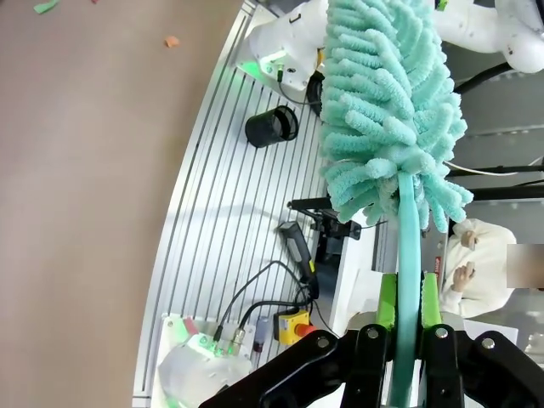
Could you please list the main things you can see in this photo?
I can see a fluffy teal duster held in a gripper, white robot arm parts, a black cup-like cylinder, black cables, a yellow and red button box, a ridged metal table and part of a person in light clothing.

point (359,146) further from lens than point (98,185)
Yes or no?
No

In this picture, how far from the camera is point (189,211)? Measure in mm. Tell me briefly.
Somewhere near 493 millimeters.

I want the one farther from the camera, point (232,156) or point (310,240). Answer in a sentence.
Point (310,240) is farther.

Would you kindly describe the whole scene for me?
A gripper with green pads is holding a tool over a work area that has a ridged, silvery surface with a curved edge. White robotic equipment, dark cables and a few small objects sit on or around the surface. Plain brownish floor fills one side of the view, and someone in light clothing is partly visible on the other.

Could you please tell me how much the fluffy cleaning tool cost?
I'm sorry, but the photo doesn't show what it cost, so I can't tell.

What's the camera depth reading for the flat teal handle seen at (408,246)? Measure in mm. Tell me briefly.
Around 128 millimeters.

